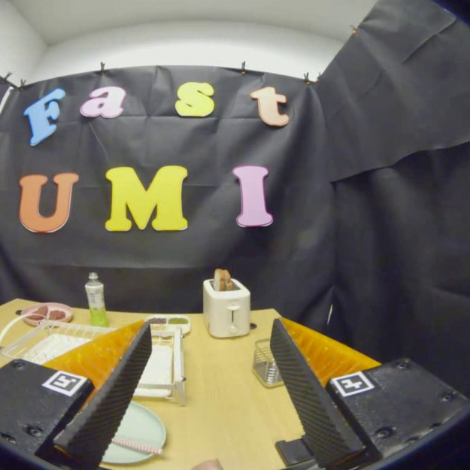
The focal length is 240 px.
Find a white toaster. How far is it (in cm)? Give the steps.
Pixel: (226, 308)
Edges: (204, 308), (249, 308)
Apparent size = 249 - 204 = 45 px
True size ≈ 13.3 cm
Distance = focal length × true size / apparent size = 240 × 13.3 / 45 = 70.9 cm
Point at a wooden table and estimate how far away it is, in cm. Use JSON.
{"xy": [225, 404], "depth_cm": 34.2}
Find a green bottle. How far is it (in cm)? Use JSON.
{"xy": [95, 300], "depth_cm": 69.5}
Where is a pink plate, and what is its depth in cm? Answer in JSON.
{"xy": [47, 314], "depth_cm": 68.5}
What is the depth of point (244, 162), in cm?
108.0
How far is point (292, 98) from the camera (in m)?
1.132
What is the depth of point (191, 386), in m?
0.410
